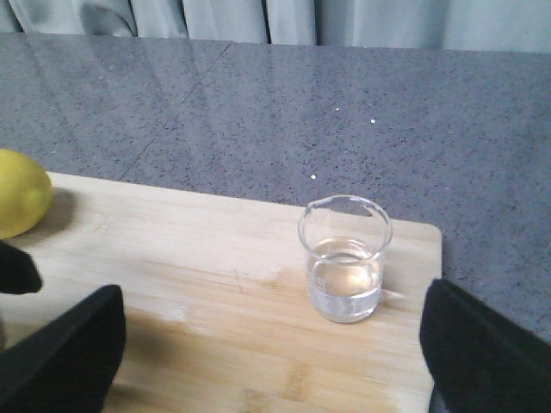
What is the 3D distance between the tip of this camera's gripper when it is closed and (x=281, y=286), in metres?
0.154

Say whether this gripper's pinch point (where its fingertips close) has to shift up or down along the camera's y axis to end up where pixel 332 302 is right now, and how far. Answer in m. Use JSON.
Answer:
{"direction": "down", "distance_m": 0.026}

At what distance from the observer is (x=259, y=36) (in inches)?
22.73

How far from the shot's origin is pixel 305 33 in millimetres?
551

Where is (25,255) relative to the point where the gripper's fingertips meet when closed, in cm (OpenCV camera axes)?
(-9.7, -1.0, 4.5)

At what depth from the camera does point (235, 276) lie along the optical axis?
278 mm

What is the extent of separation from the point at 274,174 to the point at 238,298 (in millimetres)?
140

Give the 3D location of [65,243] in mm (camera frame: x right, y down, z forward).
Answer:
(-157, 34, 312)

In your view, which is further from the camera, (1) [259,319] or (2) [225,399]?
(1) [259,319]

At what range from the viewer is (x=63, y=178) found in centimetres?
37.0

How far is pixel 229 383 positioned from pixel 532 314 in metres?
0.185

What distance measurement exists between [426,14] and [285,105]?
0.691 ft

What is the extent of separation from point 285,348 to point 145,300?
0.313ft

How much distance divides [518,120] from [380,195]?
170 millimetres

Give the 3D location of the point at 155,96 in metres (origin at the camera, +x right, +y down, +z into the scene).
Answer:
(-0.144, -0.118, 0.496)

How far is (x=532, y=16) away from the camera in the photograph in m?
0.470

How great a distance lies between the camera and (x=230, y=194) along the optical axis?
361 mm

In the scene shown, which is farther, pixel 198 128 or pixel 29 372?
pixel 198 128

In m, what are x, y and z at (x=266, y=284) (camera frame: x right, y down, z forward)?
(-0.008, 0.056, 0.271)

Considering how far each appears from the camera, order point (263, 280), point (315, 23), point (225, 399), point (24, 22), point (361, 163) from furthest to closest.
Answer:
point (24, 22) > point (315, 23) > point (361, 163) > point (263, 280) > point (225, 399)

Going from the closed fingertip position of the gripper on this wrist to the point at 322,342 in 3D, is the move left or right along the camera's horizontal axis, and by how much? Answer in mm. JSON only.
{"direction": "right", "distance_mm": 24}

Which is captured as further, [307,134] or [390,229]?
[307,134]

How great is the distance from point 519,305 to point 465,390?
212 mm

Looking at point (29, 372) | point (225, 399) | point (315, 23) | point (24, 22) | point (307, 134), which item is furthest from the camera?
point (24, 22)

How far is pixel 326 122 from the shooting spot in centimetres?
42.8

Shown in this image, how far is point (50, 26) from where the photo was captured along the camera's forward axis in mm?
663

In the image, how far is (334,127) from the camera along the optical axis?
420 millimetres
